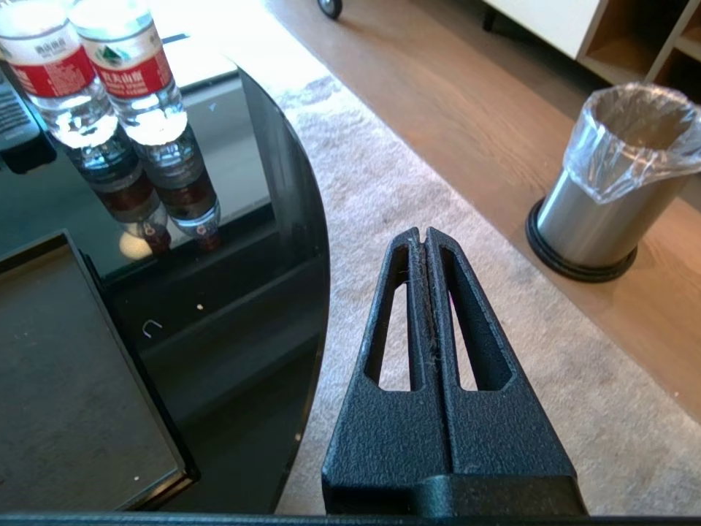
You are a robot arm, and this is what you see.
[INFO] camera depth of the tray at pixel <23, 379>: 359 millimeters.
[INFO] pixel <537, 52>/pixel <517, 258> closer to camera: Pixel <517, 258>.
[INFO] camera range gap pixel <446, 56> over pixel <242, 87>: 824 millimeters.
